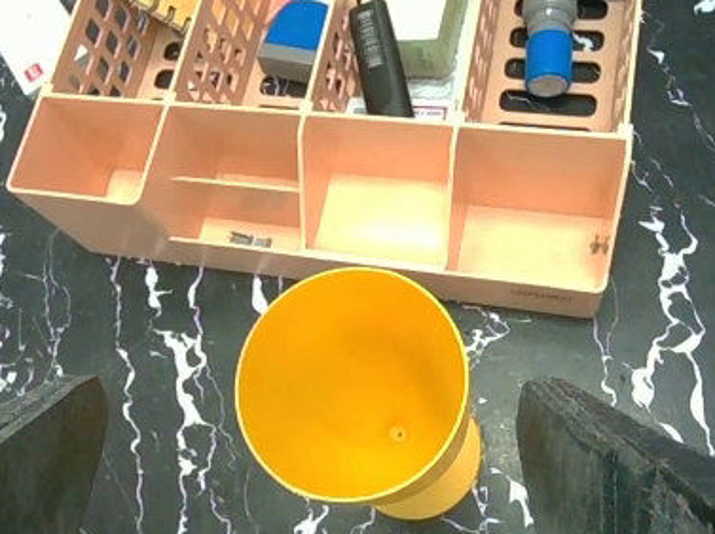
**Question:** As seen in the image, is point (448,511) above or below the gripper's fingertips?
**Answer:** Point (448,511) appears below the gripper's fingertips in the image.

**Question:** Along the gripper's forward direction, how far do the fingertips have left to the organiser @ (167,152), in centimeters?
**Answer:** Close to 24.5 cm.

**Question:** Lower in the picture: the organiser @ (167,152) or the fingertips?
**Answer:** The fingertips are lower in the picture.

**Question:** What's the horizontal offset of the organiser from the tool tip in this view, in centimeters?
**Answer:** About 8.5 cm to the left, I think.

